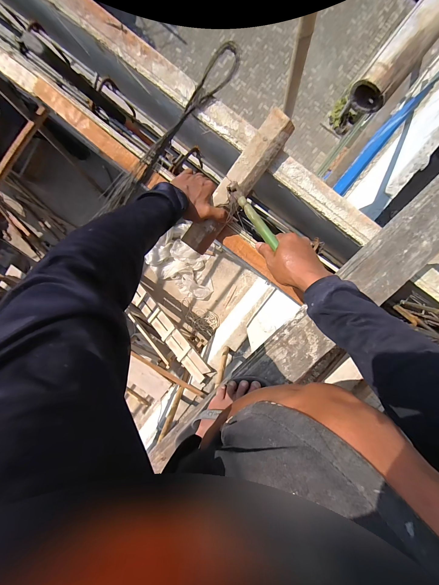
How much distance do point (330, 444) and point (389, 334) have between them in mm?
171

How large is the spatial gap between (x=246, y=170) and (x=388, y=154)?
241.1 cm

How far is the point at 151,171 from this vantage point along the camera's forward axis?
1.566 feet

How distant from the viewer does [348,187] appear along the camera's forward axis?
2338mm

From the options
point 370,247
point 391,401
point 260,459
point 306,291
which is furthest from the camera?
point 370,247

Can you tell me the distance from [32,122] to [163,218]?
217.2cm

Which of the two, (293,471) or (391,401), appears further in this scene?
(391,401)

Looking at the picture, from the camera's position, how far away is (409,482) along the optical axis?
126 millimetres

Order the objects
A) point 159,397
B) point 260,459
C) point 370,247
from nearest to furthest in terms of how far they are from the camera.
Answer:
point 260,459 < point 370,247 < point 159,397

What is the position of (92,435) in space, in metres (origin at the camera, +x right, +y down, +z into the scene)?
(-0.082, 0.092, 0.147)

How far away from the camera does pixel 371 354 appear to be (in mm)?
258

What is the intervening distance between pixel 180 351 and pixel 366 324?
2625 millimetres

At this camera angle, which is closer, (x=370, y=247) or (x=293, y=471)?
(x=293, y=471)

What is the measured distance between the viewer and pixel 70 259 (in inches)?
9.19

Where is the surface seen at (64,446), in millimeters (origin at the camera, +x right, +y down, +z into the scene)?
(-87, 87, 128)

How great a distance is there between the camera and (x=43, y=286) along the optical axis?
21.2cm

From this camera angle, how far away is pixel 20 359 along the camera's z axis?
15.2cm

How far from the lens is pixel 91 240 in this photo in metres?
0.254

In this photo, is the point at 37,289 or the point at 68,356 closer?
the point at 68,356

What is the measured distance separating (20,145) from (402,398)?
2650 mm

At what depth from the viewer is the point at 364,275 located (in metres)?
0.445

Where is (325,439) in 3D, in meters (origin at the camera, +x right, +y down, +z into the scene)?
(0.067, 0.093, 0.144)

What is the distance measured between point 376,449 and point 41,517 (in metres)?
0.181
